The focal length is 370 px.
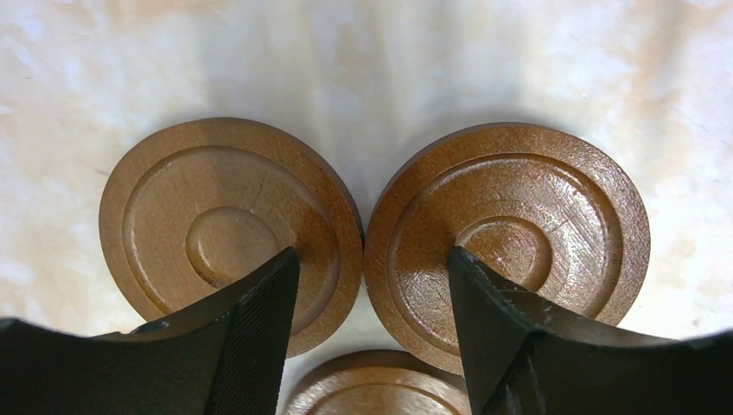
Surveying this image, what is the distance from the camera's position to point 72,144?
152 mm

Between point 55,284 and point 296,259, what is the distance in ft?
0.420

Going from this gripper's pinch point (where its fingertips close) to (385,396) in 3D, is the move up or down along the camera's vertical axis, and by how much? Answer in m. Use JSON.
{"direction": "down", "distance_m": 0.070}

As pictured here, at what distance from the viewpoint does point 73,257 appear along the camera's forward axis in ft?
0.558

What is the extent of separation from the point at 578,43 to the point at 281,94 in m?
0.107

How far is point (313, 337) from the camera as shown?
0.534 feet

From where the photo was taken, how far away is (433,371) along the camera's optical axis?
0.170m

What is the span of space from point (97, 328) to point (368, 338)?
0.135 metres

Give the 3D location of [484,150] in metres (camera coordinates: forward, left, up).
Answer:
(0.134, -0.040, 0.021)

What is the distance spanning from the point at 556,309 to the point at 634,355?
0.043 meters

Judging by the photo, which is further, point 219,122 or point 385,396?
point 385,396

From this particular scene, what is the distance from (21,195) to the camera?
16.1 centimetres

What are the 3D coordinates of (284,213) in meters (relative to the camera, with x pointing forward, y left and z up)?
(0.147, 0.035, -0.002)

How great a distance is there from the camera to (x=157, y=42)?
137 millimetres

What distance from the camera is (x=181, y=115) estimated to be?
14.5 cm

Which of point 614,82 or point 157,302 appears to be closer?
point 614,82

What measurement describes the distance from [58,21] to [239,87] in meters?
0.070

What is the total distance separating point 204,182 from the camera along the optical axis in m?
0.146

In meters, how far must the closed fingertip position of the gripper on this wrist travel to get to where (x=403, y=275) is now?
0.015

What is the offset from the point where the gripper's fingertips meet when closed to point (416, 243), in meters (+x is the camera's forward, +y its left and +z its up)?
(-0.003, -0.017, 0.005)

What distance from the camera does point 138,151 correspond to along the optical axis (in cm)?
14.5

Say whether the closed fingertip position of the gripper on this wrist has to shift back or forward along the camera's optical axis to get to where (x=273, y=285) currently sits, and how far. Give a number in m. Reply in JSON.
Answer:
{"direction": "back", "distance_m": 0.039}

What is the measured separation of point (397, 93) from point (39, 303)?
19.7 centimetres

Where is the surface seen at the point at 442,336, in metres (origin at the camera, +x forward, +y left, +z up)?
(0.158, -0.030, -0.055)

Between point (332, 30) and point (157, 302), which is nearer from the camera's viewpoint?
point (332, 30)
